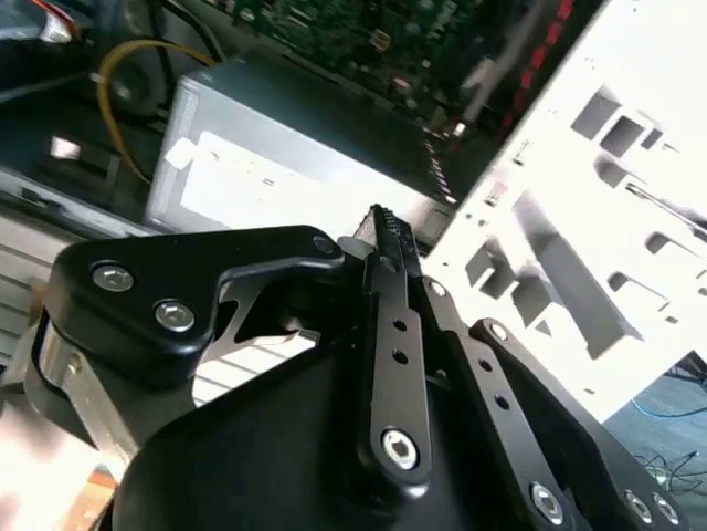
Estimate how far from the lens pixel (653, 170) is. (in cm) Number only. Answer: 35.5
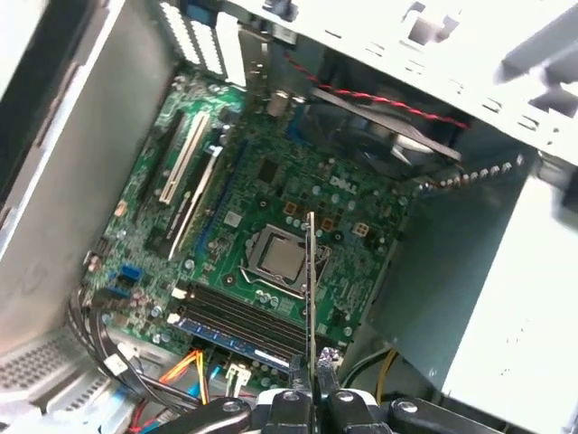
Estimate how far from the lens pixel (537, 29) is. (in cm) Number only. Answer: 31.3
